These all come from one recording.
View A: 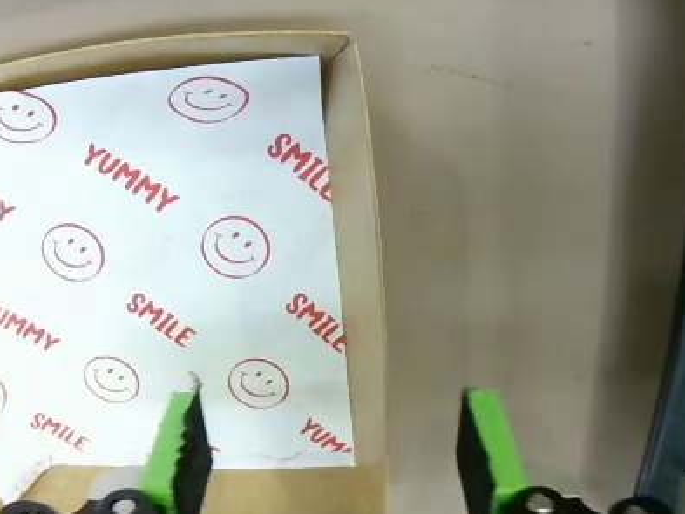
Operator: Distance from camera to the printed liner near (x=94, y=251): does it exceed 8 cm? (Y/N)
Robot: Y
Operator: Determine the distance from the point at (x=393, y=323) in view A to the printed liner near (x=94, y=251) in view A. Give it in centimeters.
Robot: 8 cm
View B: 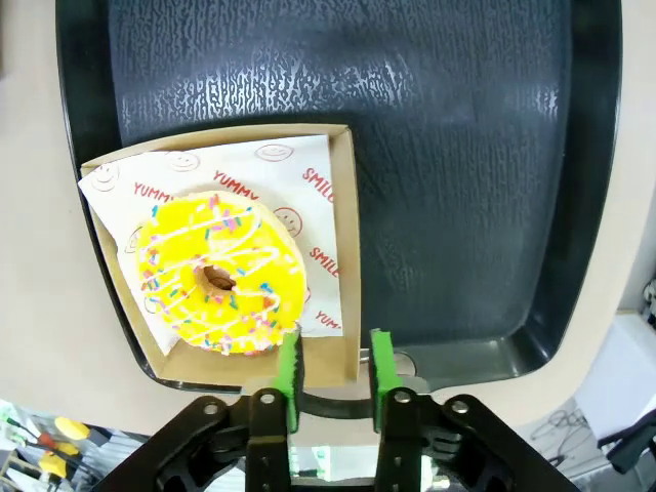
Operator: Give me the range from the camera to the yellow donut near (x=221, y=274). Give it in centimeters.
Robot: 18 cm
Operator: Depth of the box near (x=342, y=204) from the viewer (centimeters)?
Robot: 17 cm
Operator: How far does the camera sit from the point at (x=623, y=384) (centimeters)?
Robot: 118 cm
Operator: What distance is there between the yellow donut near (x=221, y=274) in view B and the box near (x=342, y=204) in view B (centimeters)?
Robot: 7 cm
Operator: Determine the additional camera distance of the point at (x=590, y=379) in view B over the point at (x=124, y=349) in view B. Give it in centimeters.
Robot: 113 cm
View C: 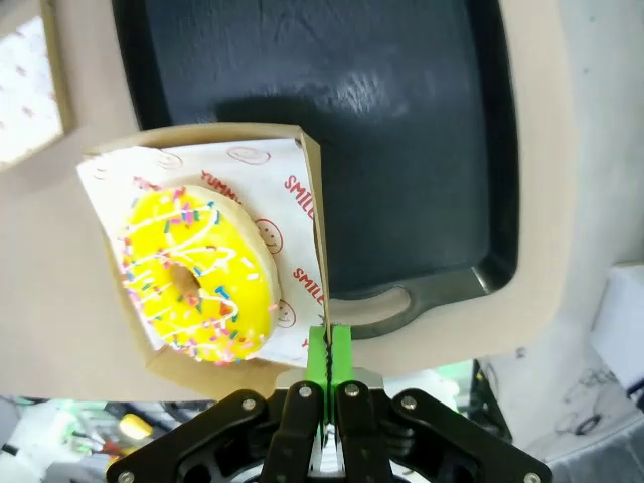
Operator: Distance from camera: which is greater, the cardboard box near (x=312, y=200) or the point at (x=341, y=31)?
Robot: the point at (x=341, y=31)
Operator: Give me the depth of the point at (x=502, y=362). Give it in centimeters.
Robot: 158 cm
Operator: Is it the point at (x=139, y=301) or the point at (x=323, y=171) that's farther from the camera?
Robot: the point at (x=323, y=171)
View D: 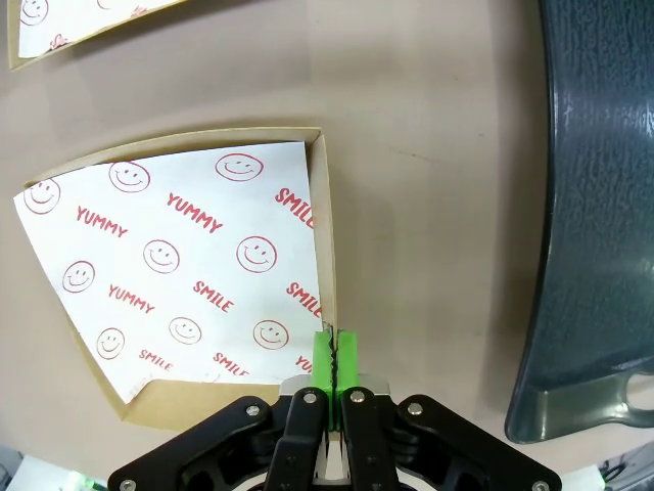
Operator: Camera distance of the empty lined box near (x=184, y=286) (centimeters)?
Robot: 16 cm
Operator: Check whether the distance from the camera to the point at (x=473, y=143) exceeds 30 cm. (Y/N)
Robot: N
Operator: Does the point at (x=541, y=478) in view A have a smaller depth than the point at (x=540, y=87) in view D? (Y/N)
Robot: N
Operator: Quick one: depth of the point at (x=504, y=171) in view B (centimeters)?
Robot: 19 cm
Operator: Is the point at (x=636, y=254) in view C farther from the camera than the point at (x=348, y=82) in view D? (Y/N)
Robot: Y
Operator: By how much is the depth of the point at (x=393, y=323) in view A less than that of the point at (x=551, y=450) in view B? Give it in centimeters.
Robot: 178 cm
